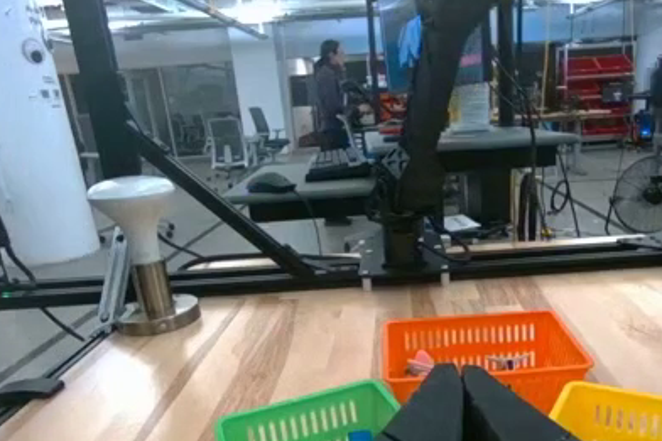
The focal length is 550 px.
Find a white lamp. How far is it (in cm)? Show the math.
Position in the image: (130, 198)
Edges: (128, 179), (160, 332)
Size in pixels = √((160 − 128)² + (332 − 179)²) = 156 px
True size ≈ 18.0 cm
Distance from the camera = focal length × true size ÷ size in pixels = 550 × 18.0 ÷ 156 = 63.5 cm
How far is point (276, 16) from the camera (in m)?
3.79
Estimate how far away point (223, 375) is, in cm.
53.3
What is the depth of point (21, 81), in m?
3.08
